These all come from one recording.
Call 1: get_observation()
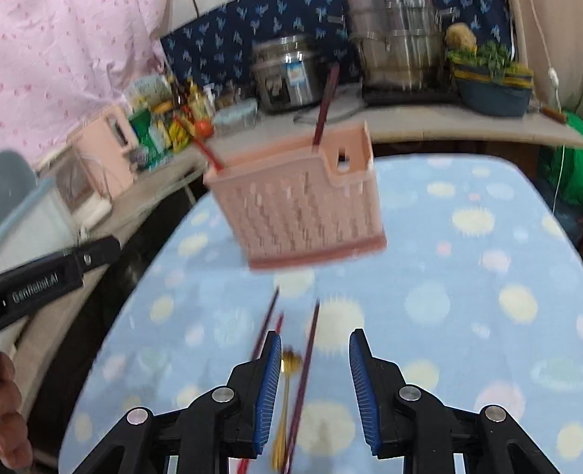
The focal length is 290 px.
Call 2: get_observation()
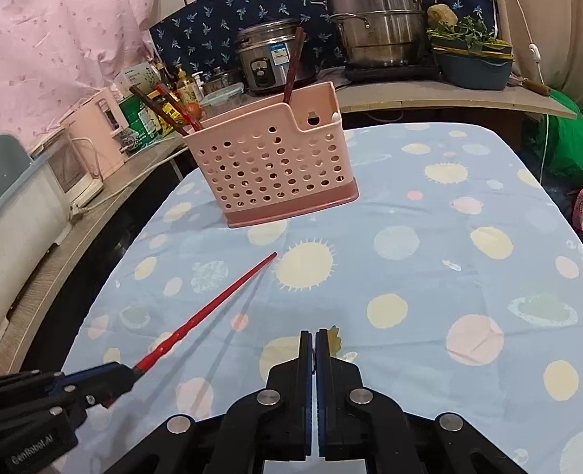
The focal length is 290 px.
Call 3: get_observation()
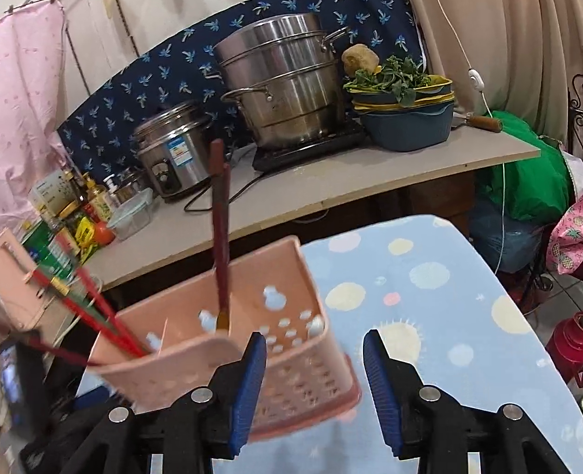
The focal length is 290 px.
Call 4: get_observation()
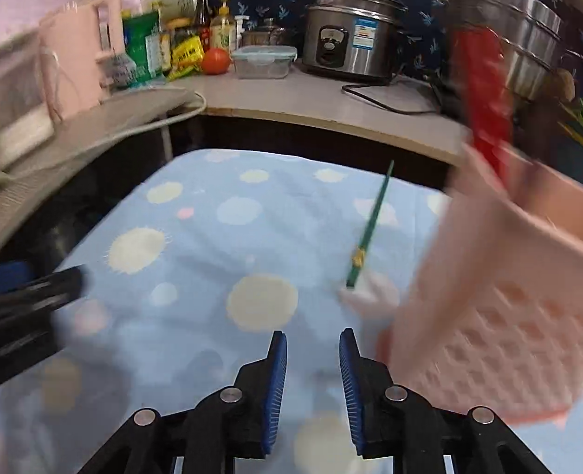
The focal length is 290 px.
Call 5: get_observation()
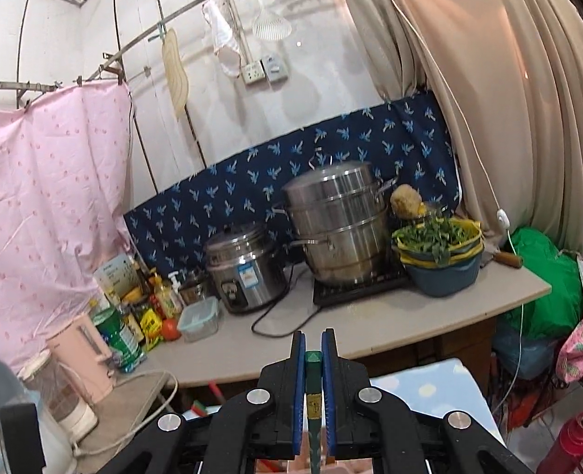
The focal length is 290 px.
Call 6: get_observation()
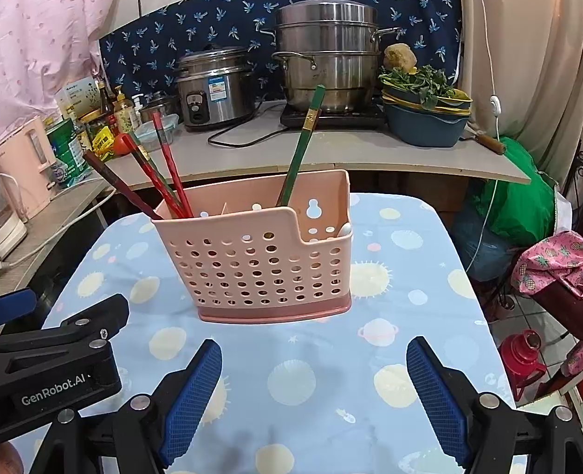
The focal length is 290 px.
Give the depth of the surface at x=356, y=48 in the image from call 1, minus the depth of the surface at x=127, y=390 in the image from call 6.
0.431 m

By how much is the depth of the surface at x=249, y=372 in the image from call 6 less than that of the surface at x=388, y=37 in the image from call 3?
0.459 m

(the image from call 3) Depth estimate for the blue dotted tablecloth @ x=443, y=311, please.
about 0.263 m

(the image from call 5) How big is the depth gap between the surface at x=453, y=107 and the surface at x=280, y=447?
about 0.761 m

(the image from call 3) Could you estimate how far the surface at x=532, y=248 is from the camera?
about 0.690 m

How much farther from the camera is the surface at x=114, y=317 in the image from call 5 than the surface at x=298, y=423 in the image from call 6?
0.573 m

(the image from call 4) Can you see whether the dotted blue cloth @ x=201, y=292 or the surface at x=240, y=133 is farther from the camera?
the surface at x=240, y=133

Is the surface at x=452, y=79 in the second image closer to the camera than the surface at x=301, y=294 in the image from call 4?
nope

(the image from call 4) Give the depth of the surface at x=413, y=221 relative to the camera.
about 0.287 m

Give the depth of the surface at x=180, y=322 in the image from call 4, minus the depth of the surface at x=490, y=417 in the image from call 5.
-0.121 m

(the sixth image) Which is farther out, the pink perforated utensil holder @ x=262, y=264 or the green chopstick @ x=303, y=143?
the pink perforated utensil holder

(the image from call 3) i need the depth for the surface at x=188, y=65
about 0.836 m

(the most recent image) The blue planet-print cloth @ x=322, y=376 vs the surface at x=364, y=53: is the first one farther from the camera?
nope

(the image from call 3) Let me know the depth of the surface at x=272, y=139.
about 0.677 m

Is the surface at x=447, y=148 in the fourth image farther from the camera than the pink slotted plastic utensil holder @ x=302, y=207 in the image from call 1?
yep

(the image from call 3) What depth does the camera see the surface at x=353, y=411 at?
about 0.211 m

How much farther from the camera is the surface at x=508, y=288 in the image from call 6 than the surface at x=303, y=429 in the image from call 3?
0.732 m

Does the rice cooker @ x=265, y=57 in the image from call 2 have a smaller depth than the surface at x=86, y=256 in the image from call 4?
nope

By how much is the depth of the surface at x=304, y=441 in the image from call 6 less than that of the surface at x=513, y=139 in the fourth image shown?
0.260 m

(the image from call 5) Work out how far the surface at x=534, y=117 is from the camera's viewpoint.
about 0.713 m

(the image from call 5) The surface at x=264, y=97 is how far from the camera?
about 1.134 m

